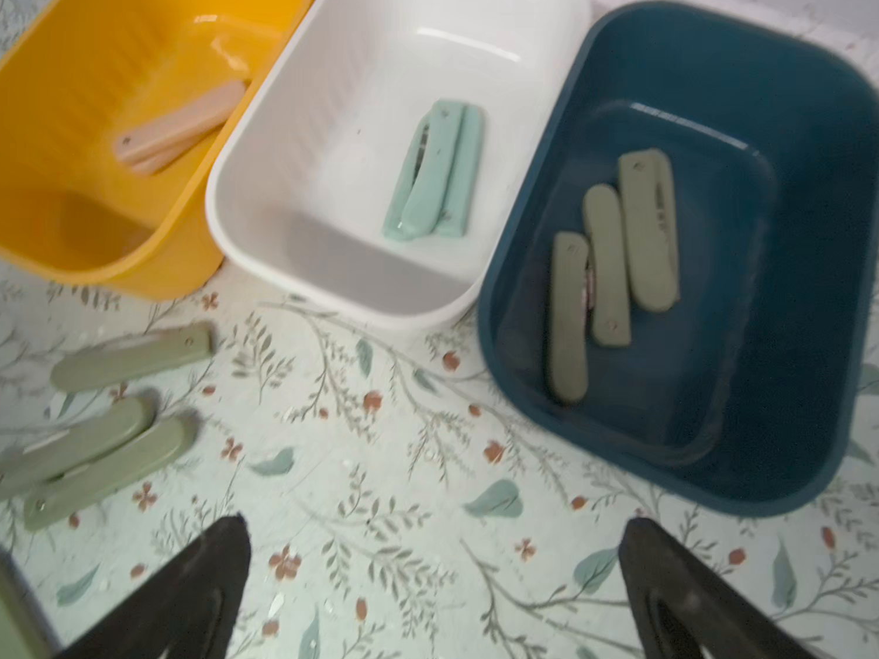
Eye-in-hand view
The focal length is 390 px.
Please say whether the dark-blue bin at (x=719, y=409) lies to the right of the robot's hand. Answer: Yep.
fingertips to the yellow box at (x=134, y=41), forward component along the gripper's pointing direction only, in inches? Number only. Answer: 12.1
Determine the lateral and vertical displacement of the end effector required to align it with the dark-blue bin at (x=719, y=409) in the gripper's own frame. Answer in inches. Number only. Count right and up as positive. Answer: (6.5, -2.3)
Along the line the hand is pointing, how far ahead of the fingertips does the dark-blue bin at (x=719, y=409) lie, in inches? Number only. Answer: 4.8
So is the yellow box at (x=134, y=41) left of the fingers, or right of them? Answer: left
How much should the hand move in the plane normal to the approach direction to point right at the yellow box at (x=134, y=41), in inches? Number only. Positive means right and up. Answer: (-9.6, 5.2)
